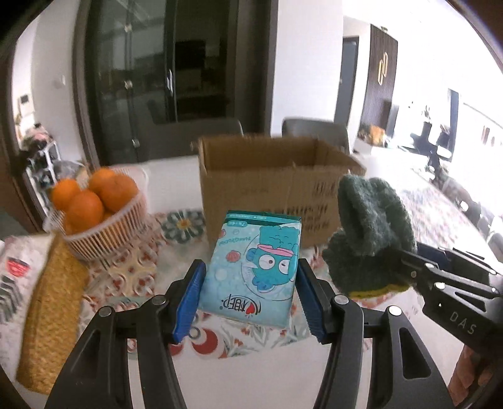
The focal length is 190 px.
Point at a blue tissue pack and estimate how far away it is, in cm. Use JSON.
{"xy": [248, 284], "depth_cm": 10.0}
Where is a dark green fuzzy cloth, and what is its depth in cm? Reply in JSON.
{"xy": [374, 216], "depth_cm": 11.9}
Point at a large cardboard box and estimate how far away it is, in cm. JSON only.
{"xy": [276, 175], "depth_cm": 21.4}
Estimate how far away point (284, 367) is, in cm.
17.4
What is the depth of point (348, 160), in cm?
28.3
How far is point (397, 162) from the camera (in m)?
0.774
